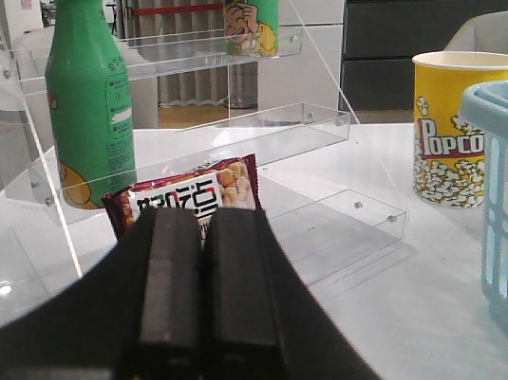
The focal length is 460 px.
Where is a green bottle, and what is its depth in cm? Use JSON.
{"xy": [91, 90], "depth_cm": 35.8}
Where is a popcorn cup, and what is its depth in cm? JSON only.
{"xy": [451, 132], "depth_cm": 54.3}
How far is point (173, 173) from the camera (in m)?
0.40
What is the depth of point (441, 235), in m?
0.52
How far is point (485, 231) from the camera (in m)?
0.38
